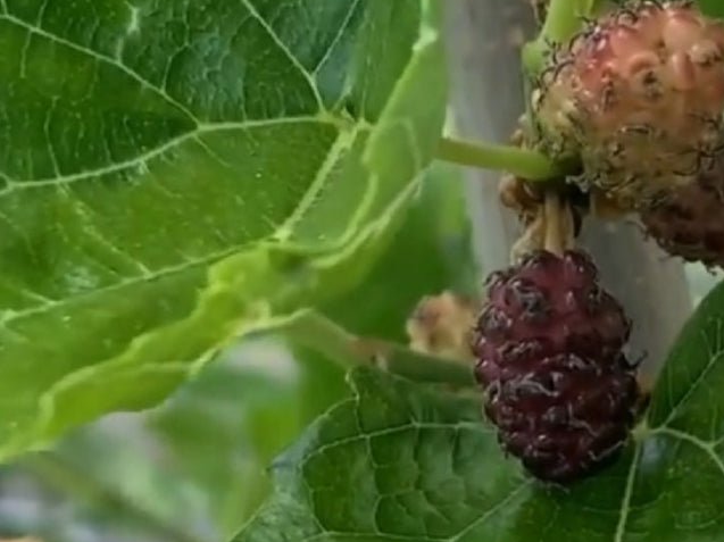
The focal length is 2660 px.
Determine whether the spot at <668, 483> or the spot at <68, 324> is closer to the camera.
spot at <68, 324>

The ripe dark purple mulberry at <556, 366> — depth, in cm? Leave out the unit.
21.0

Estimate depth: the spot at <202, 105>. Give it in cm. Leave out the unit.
20.5

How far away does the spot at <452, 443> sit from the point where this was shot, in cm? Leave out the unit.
22.4

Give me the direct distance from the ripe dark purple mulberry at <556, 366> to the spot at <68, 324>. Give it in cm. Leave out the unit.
4.3

